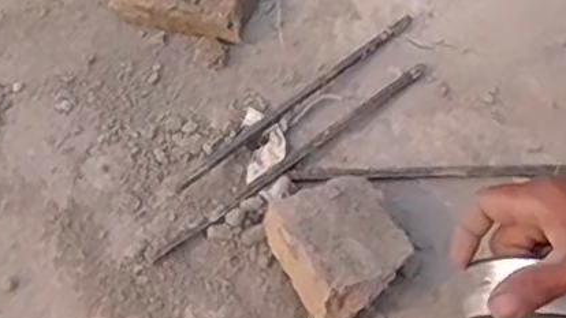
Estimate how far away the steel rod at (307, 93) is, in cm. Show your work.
Endpoints: (176, 184), (412, 21)
True size ≈ 29.1 cm
Apparent size = √((412 − 176)² + (184 − 21)²) = 287 px
Focal length ≈ 790 px
Distance from the camera = focal length × true size / apparent size = 790 × 29.1 / 287 = 80.1 cm
